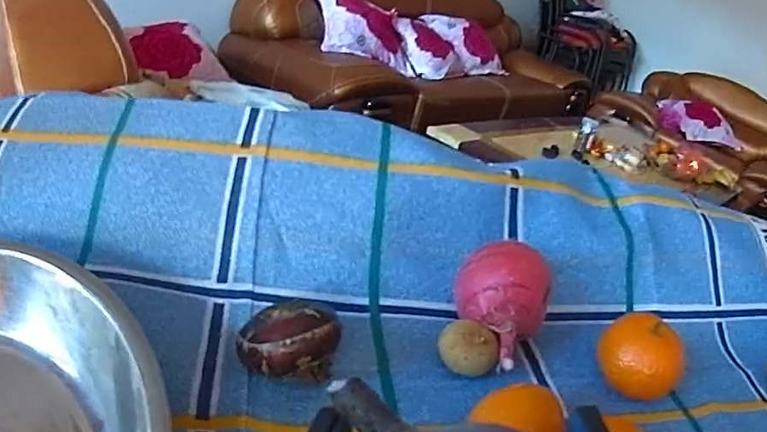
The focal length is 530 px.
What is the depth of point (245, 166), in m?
0.26
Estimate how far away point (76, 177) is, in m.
0.22
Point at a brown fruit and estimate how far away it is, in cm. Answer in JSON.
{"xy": [289, 341], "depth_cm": 19.5}
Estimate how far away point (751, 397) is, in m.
0.29
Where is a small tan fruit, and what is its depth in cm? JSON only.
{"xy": [467, 347], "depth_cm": 23.6}
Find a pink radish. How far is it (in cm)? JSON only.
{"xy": [504, 285], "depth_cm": 24.5}
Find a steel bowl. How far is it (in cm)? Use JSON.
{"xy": [130, 354], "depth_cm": 15.6}
